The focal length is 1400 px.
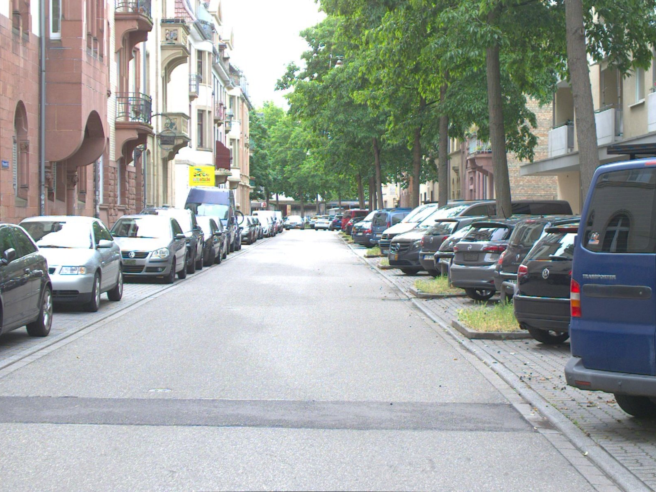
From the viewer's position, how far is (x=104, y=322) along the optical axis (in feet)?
62.1

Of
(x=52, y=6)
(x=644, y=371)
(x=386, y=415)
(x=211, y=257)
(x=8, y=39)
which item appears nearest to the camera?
(x=644, y=371)

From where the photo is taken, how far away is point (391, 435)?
9.87 metres

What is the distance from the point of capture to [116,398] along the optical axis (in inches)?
450

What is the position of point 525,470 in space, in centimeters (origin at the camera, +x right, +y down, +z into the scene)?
(123, 138, 875)

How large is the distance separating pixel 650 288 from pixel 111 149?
28.6 m

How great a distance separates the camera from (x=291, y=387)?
1237 centimetres

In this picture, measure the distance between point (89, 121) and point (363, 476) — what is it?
2571 centimetres

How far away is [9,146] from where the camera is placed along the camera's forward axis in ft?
95.2

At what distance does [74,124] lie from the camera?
3304cm

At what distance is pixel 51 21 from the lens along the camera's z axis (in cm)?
3292

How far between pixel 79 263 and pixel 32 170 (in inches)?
455

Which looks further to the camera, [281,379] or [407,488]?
[281,379]

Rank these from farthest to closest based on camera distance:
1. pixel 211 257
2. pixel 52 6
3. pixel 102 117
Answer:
1. pixel 211 257
2. pixel 102 117
3. pixel 52 6

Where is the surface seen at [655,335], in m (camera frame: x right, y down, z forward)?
(2.17, 0.59, 9.35)

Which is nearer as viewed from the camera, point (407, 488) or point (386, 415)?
point (407, 488)

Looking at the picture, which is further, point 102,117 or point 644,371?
point 102,117

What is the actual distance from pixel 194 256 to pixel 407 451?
918 inches

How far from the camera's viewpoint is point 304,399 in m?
11.7

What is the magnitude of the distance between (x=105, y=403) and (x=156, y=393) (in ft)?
2.14

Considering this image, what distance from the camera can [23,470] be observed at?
8249 millimetres

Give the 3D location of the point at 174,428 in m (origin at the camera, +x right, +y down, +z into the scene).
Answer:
(-1.10, 1.30, 10.07)

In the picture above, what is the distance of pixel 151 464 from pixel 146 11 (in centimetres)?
3782
